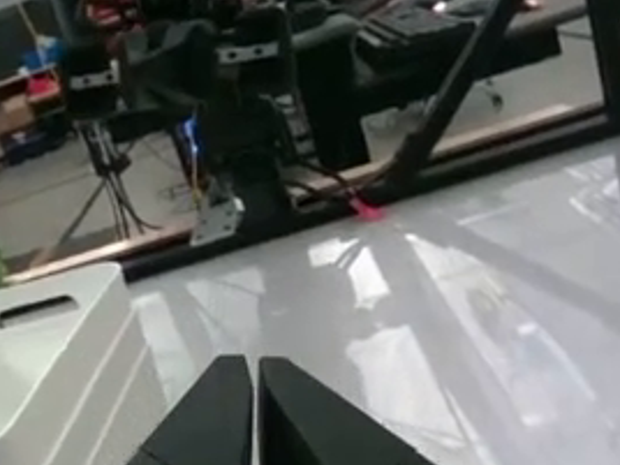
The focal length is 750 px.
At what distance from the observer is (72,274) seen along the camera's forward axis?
1.353ft

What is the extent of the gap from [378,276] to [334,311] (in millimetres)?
46

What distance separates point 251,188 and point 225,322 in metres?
0.220

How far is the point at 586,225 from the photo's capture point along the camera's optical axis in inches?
19.91

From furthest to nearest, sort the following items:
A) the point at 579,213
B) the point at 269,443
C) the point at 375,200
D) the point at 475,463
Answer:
1. the point at 375,200
2. the point at 579,213
3. the point at 475,463
4. the point at 269,443

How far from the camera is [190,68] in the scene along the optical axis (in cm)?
56.4

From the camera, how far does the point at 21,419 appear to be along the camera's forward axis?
0.271m

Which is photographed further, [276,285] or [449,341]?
[276,285]

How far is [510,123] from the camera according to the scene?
71.4 centimetres

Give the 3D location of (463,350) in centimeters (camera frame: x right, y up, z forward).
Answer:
(8.0, -6.4, 41.9)

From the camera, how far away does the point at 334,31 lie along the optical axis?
3.456 ft

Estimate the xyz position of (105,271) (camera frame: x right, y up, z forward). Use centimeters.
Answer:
(-11.6, -2.2, 41.1)

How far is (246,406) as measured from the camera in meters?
0.087

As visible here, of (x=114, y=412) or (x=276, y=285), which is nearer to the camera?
(x=114, y=412)

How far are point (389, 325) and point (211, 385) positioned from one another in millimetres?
383

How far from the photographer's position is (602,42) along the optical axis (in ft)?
2.328

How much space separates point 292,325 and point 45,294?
17.0cm

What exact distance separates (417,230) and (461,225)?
0.109 ft

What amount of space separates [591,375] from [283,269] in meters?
0.280

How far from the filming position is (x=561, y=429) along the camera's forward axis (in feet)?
1.121

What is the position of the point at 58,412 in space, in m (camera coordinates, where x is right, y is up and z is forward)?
(-0.105, -0.076, 0.300)

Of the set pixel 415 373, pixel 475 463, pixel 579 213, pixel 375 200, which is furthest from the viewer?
pixel 375 200

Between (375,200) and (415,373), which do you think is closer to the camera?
(415,373)
